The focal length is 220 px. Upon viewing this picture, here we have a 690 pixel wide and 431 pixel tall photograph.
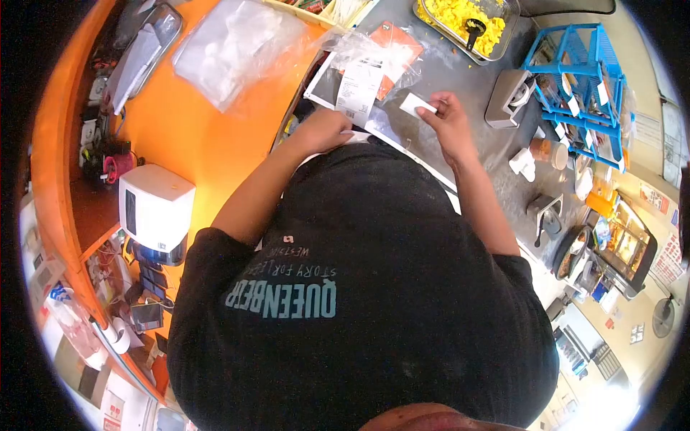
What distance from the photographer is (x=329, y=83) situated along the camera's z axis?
44.4 centimetres

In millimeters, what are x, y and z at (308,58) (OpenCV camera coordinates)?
(-126, -371, 416)

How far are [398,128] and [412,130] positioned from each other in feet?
0.13

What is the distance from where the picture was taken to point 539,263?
8.207ft

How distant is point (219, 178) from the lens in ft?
1.66

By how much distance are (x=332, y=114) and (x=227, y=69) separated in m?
0.31

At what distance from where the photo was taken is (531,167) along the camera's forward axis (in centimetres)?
59.2

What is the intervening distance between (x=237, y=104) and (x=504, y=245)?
64.8cm

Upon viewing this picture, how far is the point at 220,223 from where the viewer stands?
30.2 cm

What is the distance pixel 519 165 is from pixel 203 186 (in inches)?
38.81

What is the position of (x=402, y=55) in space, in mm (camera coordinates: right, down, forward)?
(86, -333, 366)

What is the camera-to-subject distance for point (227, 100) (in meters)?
0.42

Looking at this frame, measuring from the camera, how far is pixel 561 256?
837 mm

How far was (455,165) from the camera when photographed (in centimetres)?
35.8

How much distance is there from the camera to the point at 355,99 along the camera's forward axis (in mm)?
425

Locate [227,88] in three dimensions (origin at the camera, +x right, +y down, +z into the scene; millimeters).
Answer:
(-327, -309, 398)

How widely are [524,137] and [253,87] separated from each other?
82.9 centimetres
